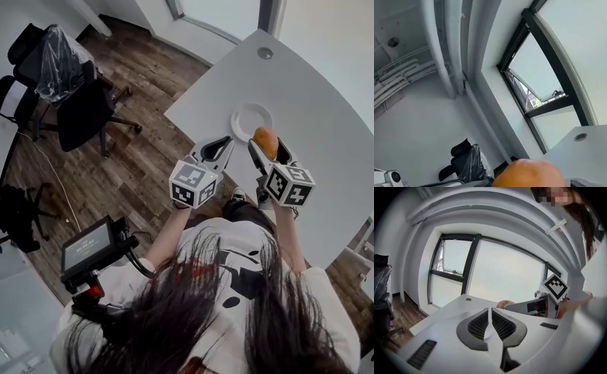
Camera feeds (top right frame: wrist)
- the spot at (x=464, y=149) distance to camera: 1.460 meters
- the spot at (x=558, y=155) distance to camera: 0.321 meters
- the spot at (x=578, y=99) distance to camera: 0.648 meters
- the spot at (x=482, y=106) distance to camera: 2.270 meters
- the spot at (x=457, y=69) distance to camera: 1.685 meters
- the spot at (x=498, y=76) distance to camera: 1.701 meters
